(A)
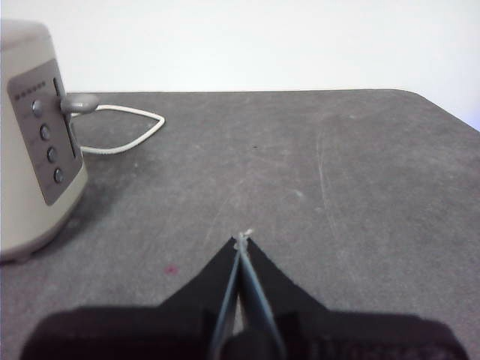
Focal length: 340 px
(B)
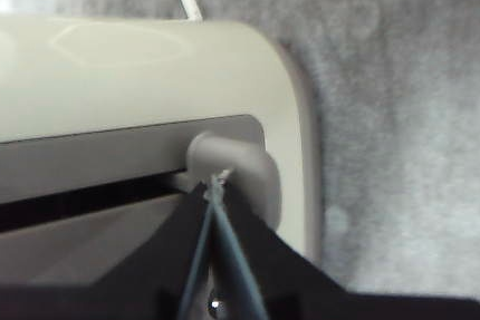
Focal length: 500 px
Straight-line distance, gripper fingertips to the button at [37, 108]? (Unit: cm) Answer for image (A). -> 23.3
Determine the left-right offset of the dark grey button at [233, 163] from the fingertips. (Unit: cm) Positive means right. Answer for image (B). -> 0.3
